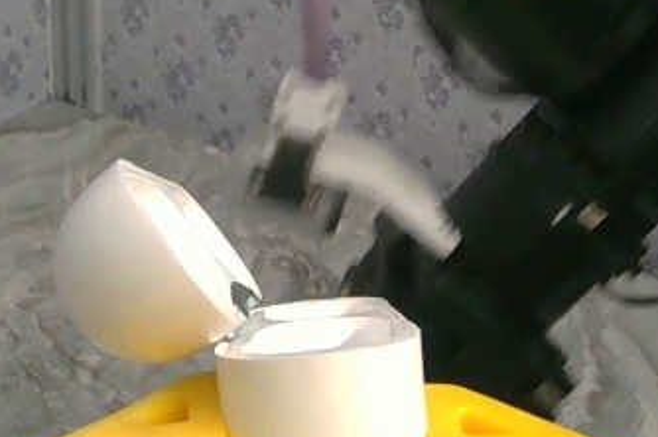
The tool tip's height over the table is 27.2 centimetres.
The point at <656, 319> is 0.0 centimetres above the table.
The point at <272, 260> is 0.0 centimetres above the table.
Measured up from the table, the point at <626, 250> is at 21.8 centimetres.
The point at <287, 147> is 23.9 centimetres above the table.
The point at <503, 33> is 28.5 centimetres above the table.
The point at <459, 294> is 20.8 centimetres above the table.
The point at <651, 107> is 26.5 centimetres above the table.
